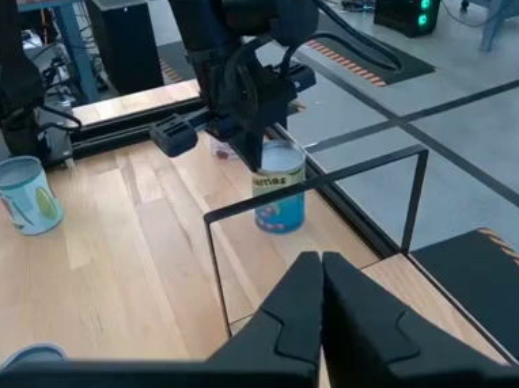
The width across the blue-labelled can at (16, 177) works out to 5.8 cm.
